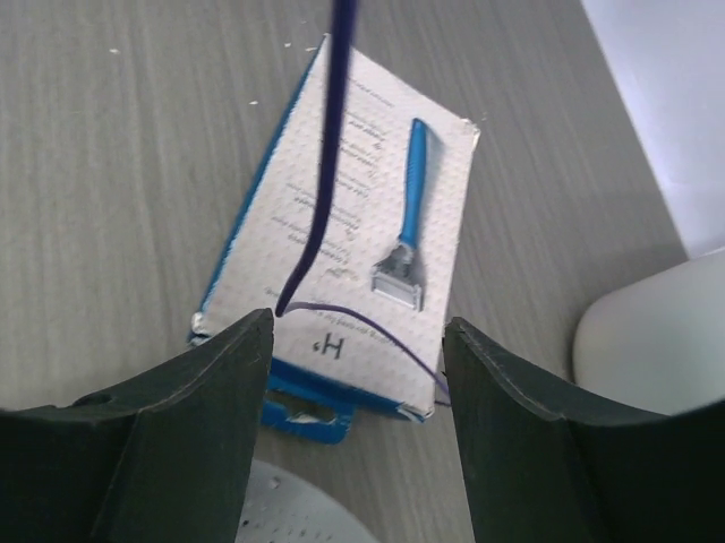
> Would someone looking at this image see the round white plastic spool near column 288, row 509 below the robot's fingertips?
yes
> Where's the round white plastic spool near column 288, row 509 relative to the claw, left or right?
left
